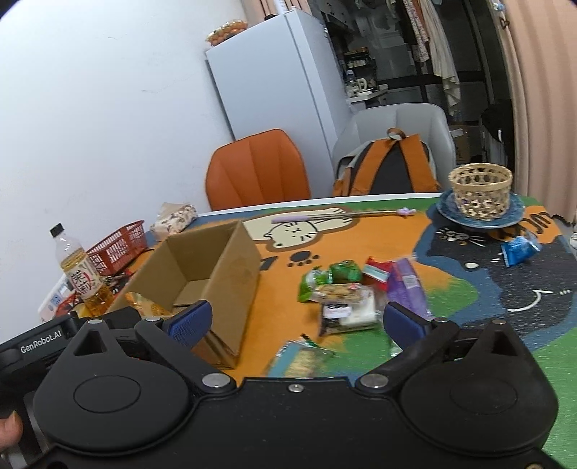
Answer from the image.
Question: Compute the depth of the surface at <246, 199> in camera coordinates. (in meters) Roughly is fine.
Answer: ~1.27 meters.

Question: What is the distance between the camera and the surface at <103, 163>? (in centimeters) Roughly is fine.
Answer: ~77 centimeters.

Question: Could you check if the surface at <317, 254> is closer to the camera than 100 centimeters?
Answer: Yes.

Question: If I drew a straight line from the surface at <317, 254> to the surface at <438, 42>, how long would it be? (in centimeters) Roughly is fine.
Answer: ~245 centimeters.

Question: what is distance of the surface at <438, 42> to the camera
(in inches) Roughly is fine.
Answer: ~65 inches.

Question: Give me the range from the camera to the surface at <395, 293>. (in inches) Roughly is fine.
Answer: ~11 inches.

